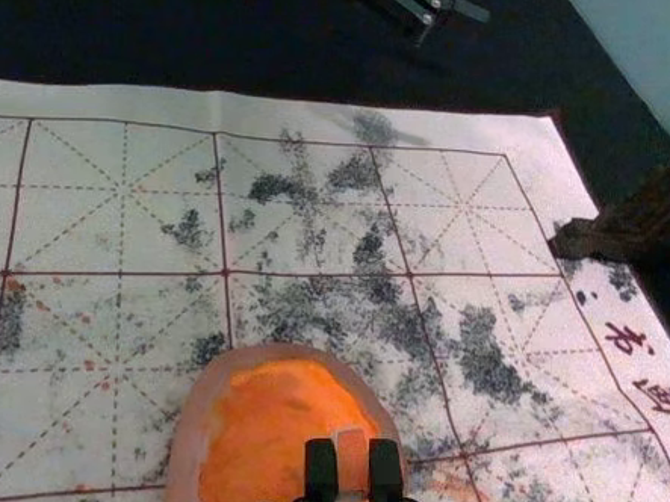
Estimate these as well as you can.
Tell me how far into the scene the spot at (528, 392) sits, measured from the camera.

0.294 m

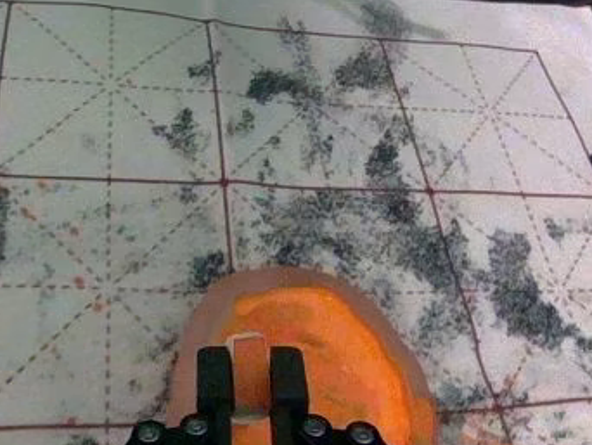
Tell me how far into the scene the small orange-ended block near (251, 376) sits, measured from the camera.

0.157 m

